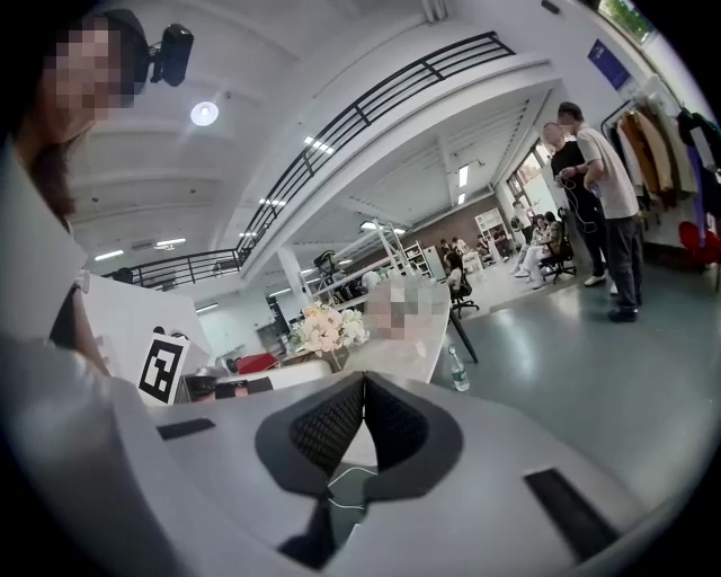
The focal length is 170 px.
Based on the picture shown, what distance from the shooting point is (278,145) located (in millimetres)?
3362

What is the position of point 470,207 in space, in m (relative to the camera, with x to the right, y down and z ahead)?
(3.536, -2.697, 4.827)

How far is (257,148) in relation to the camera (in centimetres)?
329.1

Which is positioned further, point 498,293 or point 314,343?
point 498,293

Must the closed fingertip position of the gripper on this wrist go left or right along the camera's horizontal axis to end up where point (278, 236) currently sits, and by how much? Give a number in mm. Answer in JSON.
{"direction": "left", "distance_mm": 1740}

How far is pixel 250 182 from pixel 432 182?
507.8 cm

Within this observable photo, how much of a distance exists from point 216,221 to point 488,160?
28.889 ft

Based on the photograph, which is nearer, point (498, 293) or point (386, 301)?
point (386, 301)

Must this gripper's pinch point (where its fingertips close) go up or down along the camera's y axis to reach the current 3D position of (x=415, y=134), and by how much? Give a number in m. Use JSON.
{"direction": "up", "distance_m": 1.934}

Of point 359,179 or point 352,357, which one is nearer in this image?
point 352,357

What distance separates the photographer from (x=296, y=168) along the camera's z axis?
295.8 centimetres

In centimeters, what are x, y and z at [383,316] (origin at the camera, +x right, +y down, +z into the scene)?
(6.9, 9.7, 59.5)

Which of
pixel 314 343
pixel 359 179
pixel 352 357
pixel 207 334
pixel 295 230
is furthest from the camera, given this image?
pixel 207 334

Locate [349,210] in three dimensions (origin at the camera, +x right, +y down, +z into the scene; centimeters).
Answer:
(-33.0, -179.8, 367.9)

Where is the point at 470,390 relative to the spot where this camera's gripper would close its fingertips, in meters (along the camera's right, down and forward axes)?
(0.733, 0.645, 0.846)

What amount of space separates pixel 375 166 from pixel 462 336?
90.25 inches

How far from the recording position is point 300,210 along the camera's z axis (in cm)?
274.2

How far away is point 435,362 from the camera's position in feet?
1.175

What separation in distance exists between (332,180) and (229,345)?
552.1 centimetres

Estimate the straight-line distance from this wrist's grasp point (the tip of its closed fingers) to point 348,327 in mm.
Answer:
454

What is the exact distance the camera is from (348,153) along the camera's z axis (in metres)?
1.981

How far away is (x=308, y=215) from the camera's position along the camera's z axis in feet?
8.846

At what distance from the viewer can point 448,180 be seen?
345.8 cm

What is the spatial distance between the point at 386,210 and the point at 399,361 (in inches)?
186.44

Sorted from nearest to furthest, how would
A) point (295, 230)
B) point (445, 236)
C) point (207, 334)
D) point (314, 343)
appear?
point (314, 343), point (295, 230), point (207, 334), point (445, 236)

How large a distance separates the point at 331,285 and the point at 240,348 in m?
4.275

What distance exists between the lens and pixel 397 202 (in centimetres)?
421.4
